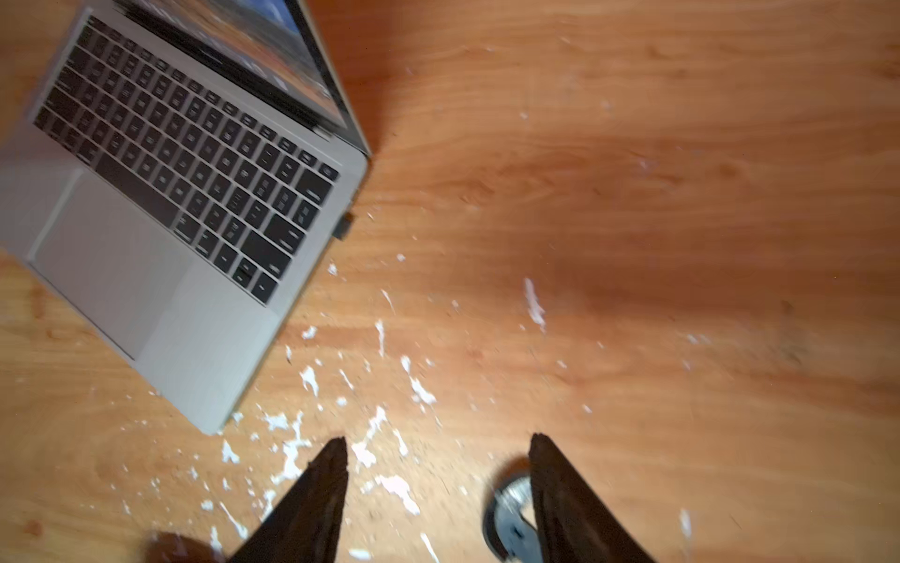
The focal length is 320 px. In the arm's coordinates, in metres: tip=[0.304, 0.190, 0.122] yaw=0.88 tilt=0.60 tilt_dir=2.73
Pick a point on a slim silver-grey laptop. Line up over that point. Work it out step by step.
Slim silver-grey laptop: pixel (185, 151)
Where the gripper would land: (473, 380)
Error right in the image ≈ -0.220 m
Error up in the image ≈ 0.152 m
Image right, in the arm's axes = (cos(yaw), sin(yaw)) = (cos(0.88), sin(0.88)) = (0.637, 0.771)
Image up, in the arm's axes = (-sin(yaw), cos(yaw)) = (-0.771, 0.637)
Move = error right * image right + error up * image up = -0.220 * (0.637, 0.771) + 0.152 * (-0.771, 0.637) = (-0.257, -0.073) m
New position = tip + move = (0.304, 0.190) + (-0.257, -0.073) = (0.047, 0.117) m
Length of the move = sqrt((-0.257)^2 + (-0.073)^2) = 0.267 m
Lined up before moving (within 0.02 m)? 0.267 >= 0.02, so no
